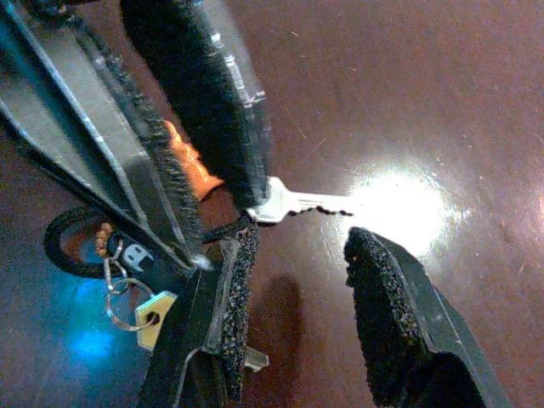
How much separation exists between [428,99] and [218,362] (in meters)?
0.16

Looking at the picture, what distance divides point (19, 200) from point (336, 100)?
0.477ft

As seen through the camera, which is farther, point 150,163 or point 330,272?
point 330,272

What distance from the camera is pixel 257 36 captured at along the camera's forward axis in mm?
174

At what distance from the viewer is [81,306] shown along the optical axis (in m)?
0.13

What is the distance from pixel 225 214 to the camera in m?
0.15

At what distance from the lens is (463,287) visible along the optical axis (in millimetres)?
132

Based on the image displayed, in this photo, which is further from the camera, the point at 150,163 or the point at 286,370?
the point at 286,370

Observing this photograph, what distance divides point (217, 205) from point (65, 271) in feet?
0.20

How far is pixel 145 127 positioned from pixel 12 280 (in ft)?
0.33

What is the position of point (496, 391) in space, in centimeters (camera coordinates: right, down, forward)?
(3.9, 3.4, 5.9)

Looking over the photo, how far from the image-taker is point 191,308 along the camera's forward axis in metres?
0.07

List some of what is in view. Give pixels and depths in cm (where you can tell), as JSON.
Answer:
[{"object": "gold key", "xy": [153, 307], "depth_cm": 11.5}, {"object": "black ring", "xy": [71, 243]}, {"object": "orange tag", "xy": [188, 167]}]

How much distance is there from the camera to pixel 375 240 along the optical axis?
9.6cm

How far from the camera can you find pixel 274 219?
139 millimetres

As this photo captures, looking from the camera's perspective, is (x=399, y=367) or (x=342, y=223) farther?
(x=342, y=223)

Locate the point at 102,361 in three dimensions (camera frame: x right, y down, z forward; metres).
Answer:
(-0.060, 0.059, 0.122)

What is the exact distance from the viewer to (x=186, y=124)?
0.346ft
